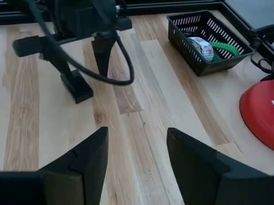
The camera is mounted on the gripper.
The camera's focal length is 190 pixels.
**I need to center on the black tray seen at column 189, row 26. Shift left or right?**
Right.

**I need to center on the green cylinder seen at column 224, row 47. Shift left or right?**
Right.

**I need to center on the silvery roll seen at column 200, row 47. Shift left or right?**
Right.

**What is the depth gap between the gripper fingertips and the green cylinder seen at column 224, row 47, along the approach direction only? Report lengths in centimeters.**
Roughly 29 cm.

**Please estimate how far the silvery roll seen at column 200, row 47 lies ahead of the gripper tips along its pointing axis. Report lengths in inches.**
Roughly 10 in.

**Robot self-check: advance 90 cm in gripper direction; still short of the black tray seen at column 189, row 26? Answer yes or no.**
No.

